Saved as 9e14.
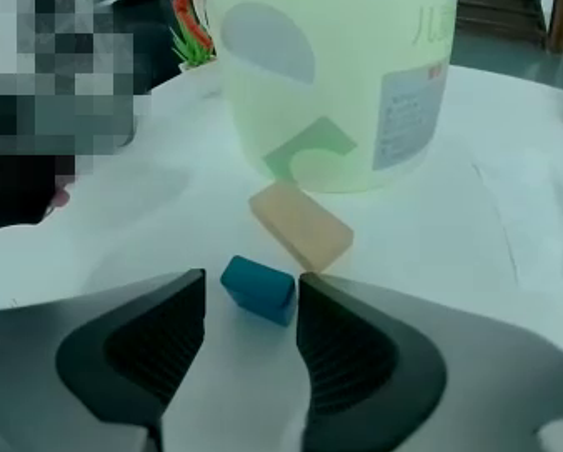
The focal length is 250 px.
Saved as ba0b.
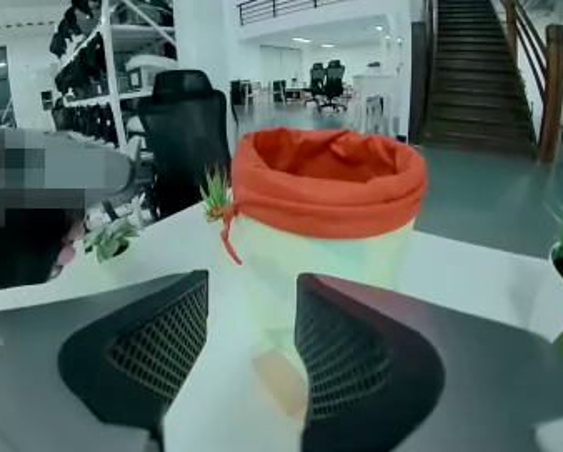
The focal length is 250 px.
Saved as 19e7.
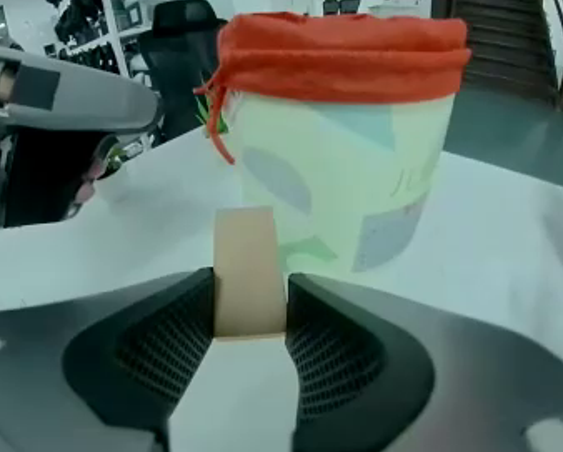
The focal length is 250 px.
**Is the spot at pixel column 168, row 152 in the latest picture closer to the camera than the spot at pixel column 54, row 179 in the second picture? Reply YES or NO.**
NO

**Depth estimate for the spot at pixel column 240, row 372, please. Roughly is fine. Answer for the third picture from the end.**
12 centimeters

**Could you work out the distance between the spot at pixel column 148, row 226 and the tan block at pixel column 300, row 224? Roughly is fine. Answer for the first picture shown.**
11 centimeters

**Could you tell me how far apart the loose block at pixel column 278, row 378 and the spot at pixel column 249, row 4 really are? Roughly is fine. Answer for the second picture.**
695 centimeters

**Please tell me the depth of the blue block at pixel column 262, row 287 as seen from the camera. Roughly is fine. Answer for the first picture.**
11 centimeters

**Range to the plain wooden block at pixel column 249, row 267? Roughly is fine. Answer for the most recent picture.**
12 centimeters

